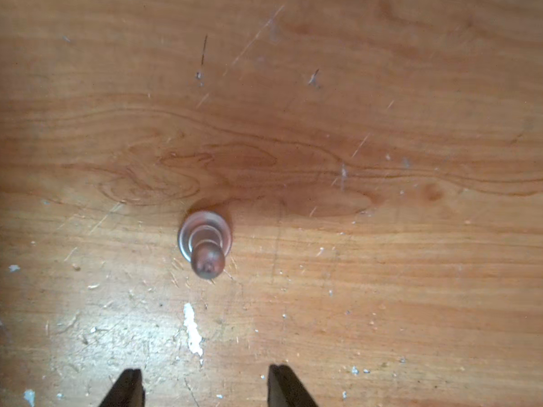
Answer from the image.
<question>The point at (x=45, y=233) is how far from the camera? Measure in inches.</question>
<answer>4.9 in</answer>
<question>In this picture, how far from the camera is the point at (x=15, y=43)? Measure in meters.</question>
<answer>0.109 m</answer>
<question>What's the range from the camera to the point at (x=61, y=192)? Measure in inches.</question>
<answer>4.8 in</answer>
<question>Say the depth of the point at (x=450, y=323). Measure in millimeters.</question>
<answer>189 mm</answer>
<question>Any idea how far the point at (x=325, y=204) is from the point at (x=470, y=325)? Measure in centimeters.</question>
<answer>10.8 cm</answer>
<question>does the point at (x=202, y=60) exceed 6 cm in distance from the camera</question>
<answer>yes</answer>
